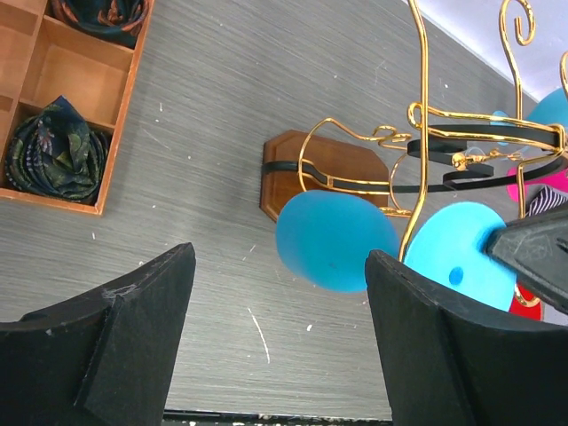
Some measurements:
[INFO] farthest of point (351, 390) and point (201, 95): point (351, 390)
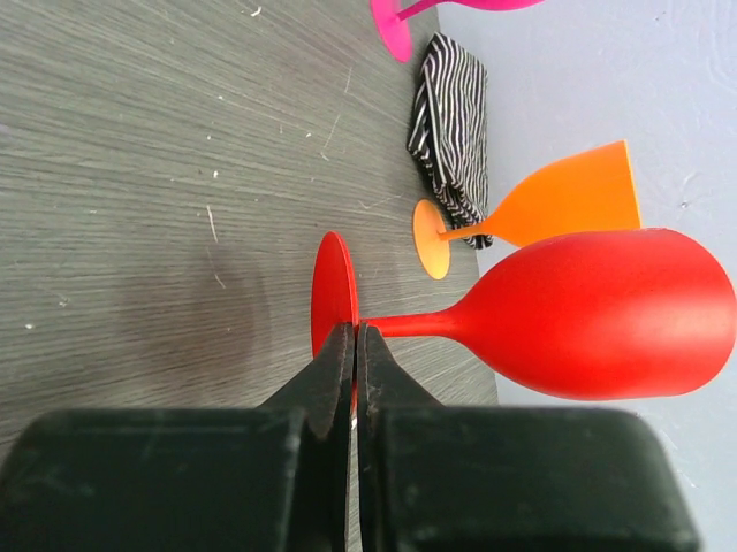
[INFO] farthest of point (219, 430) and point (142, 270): point (142, 270)
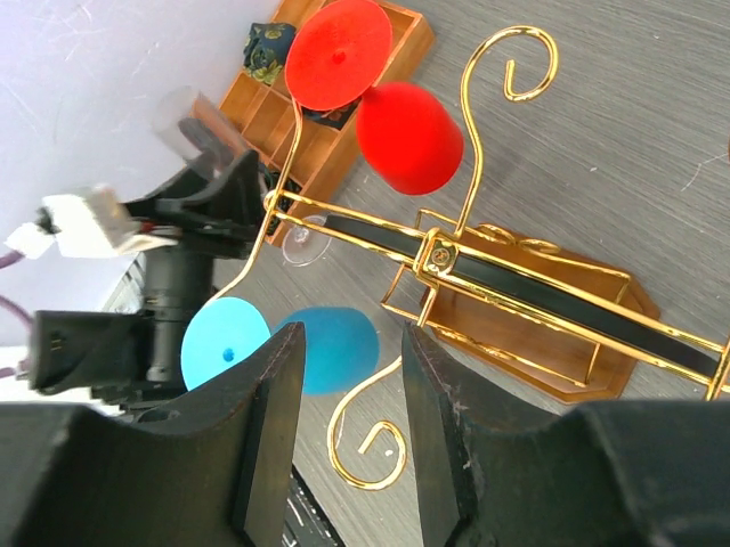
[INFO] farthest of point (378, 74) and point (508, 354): point (508, 354)
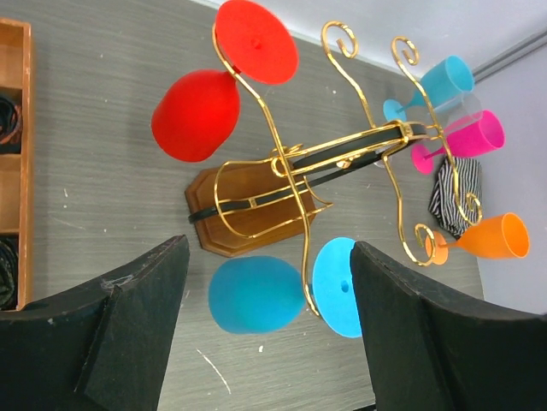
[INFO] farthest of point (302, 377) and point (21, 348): point (302, 377)
